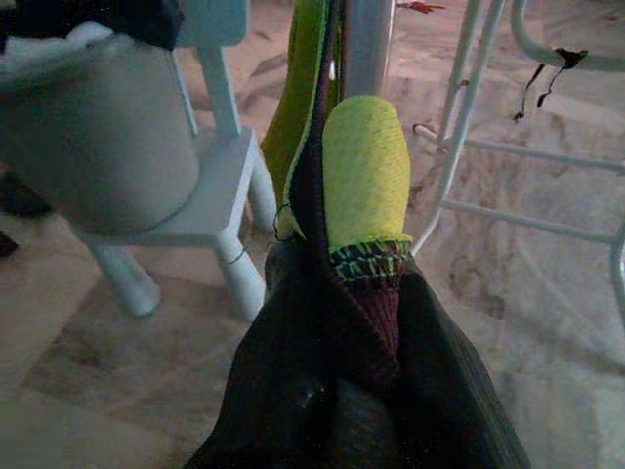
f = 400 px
Is the spot at pixel (562, 141) in excess of 50 cm from the lens? Reply YES or NO. Answer: YES.
Is the spot at pixel (19, 50) in excess of 30 cm from the lens? Reply YES or NO. Answer: YES.
Is the spot at pixel (67, 395) in excess of 200 cm from the lens? Reply YES or NO. Answer: NO.
Is the spot at pixel (566, 260) in excess of 40 cm from the lens? Reply YES or NO. Answer: YES.
Is the spot at pixel (134, 218) in excess of 90 cm from the lens? Reply YES or NO. Answer: NO.
Is the spot at pixel (41, 440) in excess of 200 cm from the lens? Reply YES or NO. Answer: NO.
Tell me the distance from the camera to the spot at pixel (431, 253). I need it in centimetres. Answer: Approximately 93.6 cm.
